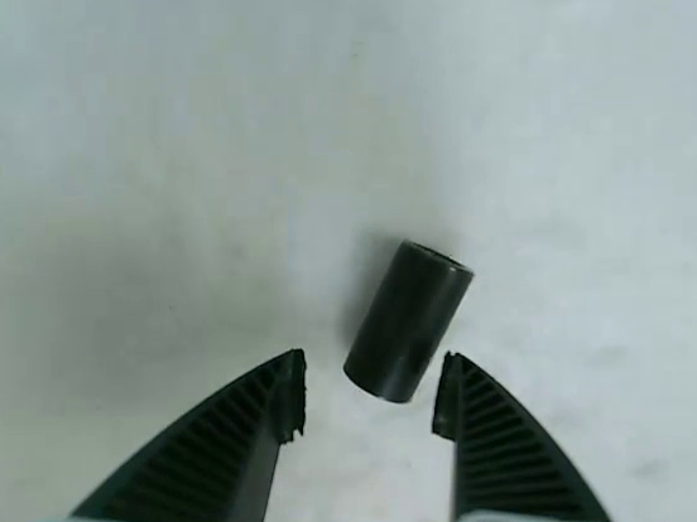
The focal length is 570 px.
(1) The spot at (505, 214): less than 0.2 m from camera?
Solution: yes
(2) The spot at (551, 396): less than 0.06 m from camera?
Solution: no
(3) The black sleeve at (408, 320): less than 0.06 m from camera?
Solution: no
